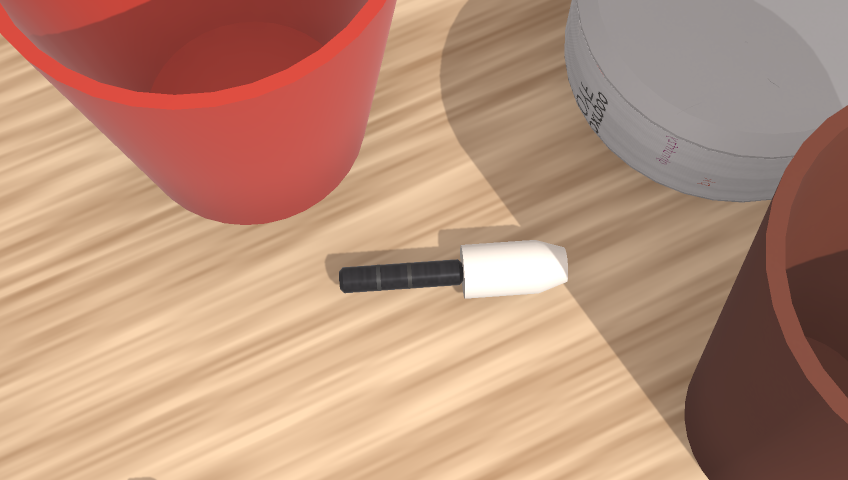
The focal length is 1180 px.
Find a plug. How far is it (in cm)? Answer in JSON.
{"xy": [471, 271], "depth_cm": 28.1}
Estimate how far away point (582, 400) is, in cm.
28.3
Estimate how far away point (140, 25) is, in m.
0.294
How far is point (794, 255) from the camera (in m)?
0.241
